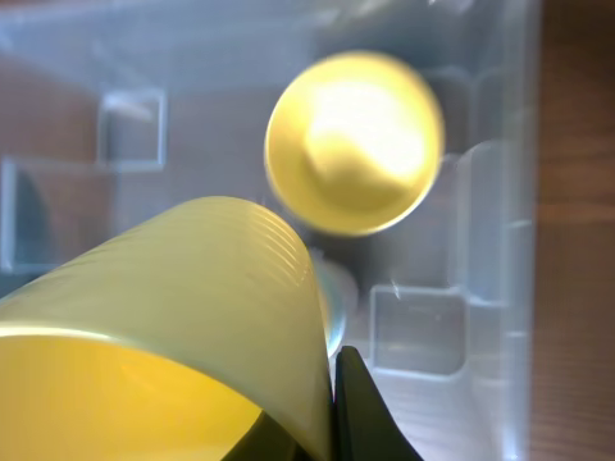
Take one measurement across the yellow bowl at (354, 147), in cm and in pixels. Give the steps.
Actual size ≈ 12.1 cm
Opposite edges: (289, 208), (420, 78)
Apparent size = √((420 - 289)² + (208 - 78)²) = 185 px
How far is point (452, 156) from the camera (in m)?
0.32
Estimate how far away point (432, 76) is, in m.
0.32
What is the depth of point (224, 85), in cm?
37.1
